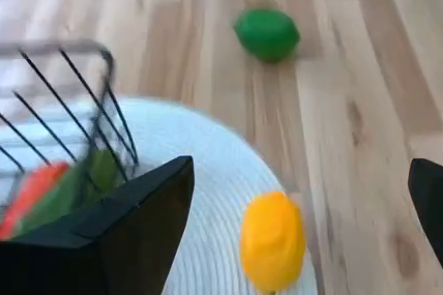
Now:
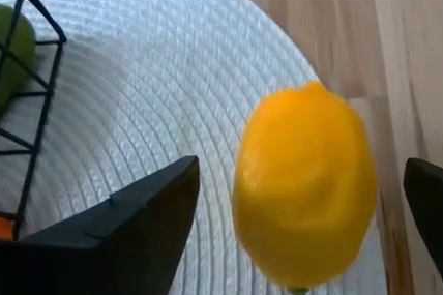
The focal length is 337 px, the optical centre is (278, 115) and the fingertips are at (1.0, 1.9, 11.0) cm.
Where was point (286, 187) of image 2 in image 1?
[264, 242]
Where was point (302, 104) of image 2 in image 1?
[272, 202]
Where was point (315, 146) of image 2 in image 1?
[277, 221]
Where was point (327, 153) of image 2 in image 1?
[283, 223]
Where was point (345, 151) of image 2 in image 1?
[290, 221]
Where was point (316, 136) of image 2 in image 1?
[275, 217]
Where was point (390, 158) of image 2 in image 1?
[313, 226]
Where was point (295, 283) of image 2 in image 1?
[270, 287]
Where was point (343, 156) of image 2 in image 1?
[290, 224]
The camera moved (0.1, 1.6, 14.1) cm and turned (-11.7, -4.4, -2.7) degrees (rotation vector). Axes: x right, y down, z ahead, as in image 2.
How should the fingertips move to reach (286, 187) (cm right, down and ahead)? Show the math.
Same point in image 1: (264, 242)
Lens distortion: small, but the point shifts too little to triangulate reliably
Depth by eye ~ 9.7 cm
Right of the camera = (x - centre x) * depth / focal length = (286 - 278) * 9.7 / 337 = 0.2 cm
Down from the camera = (y - centre y) * depth / focal length = (187 - 115) * 9.7 / 337 = 2.1 cm
From the fingertips = (right, down, depth) - fingertips = (0.2, 2.1, 9.7) - (1.0, 1.9, 11.0) = (-0.8, 0.2, -1.3) cm
Would the fingertips close on that exact spot? yes
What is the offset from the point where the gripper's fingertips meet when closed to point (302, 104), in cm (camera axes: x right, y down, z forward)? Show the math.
Same point in image 1: (272, 202)
Lens distortion: small, but the point shifts too little to triangulate reliably
Depth by eye ~ 11.0 cm
Right of the camera = (x - centre x) * depth / focal length = (302 - 278) * 11.0 / 337 = 0.8 cm
Down from the camera = (y - centre y) * depth / focal length = (104 - 115) * 11.0 / 337 = -0.4 cm
From the fingertips = (right, down, depth) - fingertips = (0.8, -0.4, 11.0) - (1.0, 1.9, 11.0) = (-0.2, -2.3, 0.0) cm
Would the fingertips close on that exact spot? no
